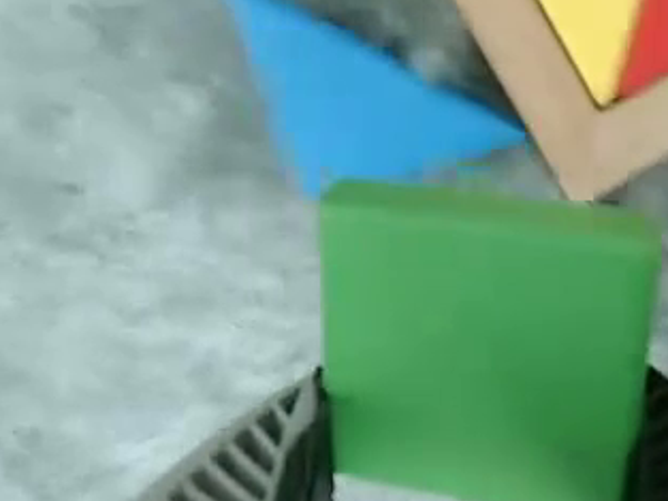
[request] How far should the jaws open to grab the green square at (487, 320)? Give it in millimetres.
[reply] 37 millimetres
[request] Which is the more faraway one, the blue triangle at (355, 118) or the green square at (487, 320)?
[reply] The blue triangle
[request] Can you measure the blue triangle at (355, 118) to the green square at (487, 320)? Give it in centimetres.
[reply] 5.2 centimetres
